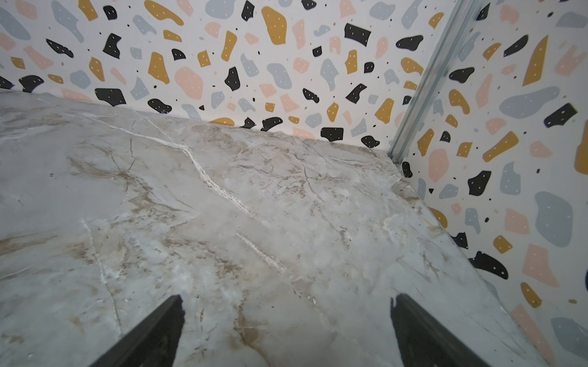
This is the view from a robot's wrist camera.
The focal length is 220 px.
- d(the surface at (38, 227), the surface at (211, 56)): 0.37 meters.
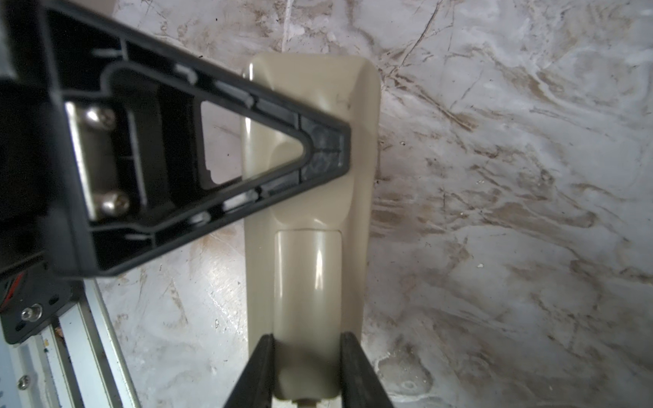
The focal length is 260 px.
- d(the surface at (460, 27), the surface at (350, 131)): 0.23 meters.
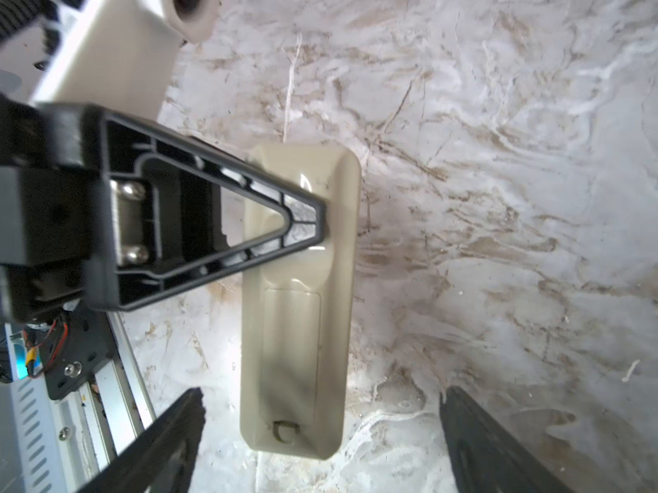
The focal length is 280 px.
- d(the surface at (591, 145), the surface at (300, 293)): 0.29 meters.
